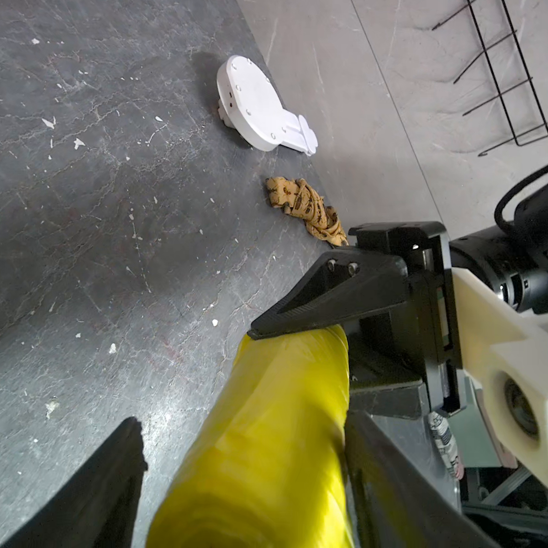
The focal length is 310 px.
(1) How distant is the yellow roll from the gripper fingertips?
Solution: about 27 mm
